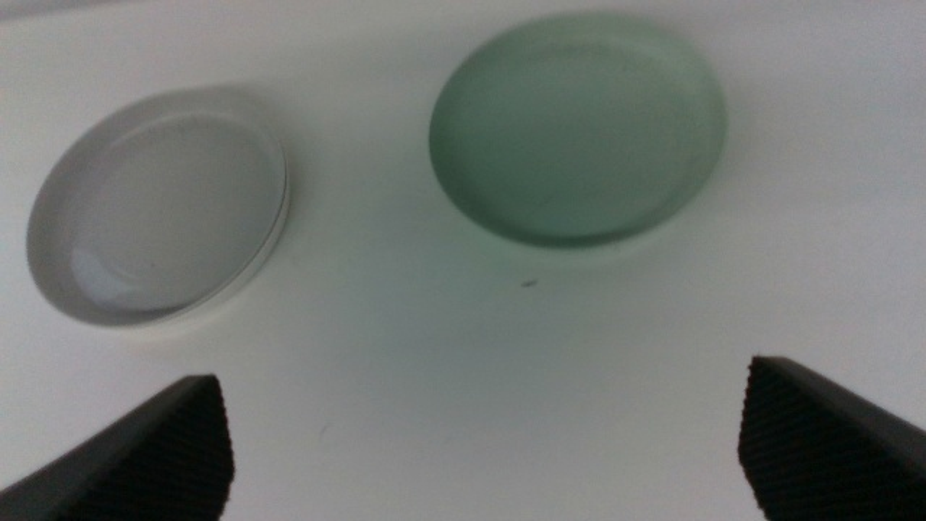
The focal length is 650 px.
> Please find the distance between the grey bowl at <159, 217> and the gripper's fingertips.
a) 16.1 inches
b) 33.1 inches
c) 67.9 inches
a) 16.1 inches
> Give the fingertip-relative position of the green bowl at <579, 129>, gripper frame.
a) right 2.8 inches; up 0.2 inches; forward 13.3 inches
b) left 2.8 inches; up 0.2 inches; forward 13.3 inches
a) right 2.8 inches; up 0.2 inches; forward 13.3 inches
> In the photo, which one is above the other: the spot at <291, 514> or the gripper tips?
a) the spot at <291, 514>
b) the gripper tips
b) the gripper tips
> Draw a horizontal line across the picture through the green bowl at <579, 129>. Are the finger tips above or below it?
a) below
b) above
a) below
